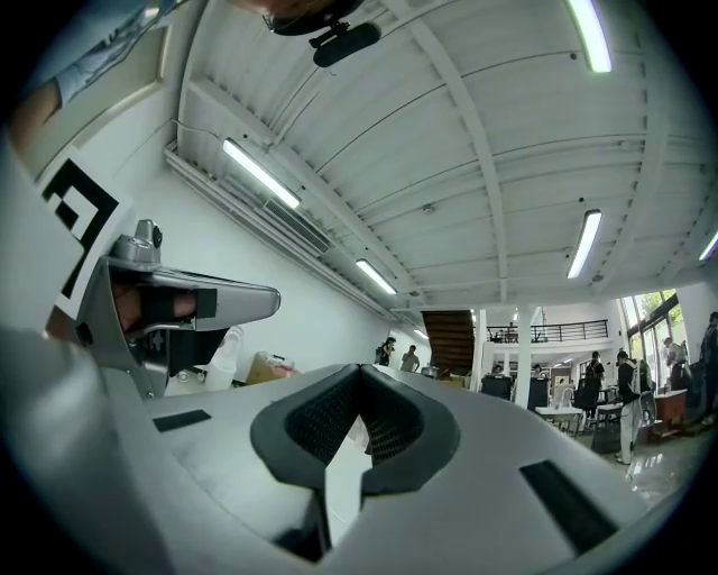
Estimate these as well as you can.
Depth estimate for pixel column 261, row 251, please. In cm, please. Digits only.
287.9

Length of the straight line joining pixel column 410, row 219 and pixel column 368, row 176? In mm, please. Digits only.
763

